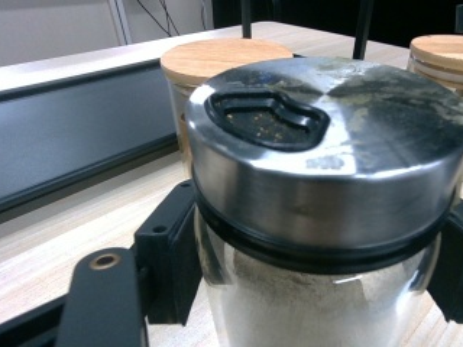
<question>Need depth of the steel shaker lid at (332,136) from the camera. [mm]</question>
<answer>Approx. 64 mm.</answer>
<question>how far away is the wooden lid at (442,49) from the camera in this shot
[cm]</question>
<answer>Approx. 23.3 cm.</answer>
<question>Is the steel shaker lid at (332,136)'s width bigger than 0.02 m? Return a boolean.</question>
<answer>True</answer>
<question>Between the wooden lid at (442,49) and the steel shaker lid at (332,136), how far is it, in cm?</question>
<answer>Approx. 21.9 cm.</answer>
